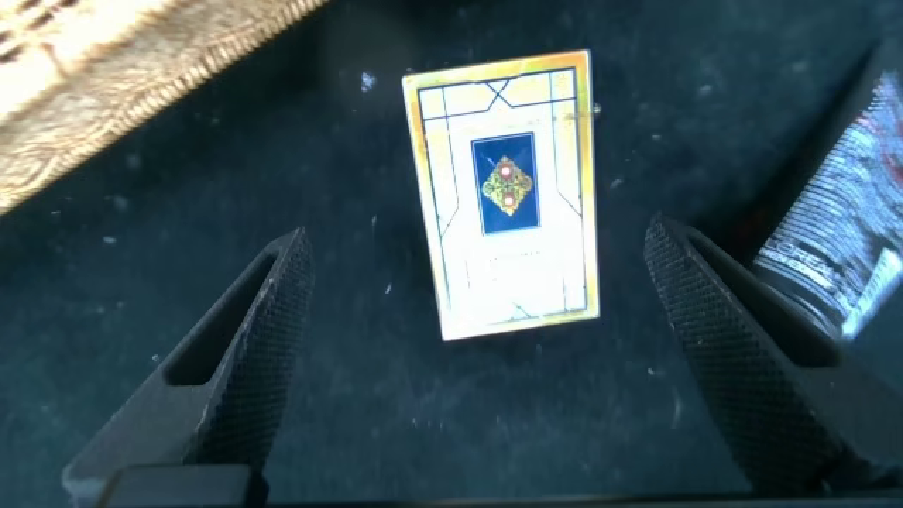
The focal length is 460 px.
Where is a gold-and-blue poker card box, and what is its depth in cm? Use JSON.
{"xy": [500, 115], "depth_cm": 15.0}
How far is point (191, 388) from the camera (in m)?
0.074
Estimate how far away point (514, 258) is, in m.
0.166
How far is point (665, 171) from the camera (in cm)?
17.6
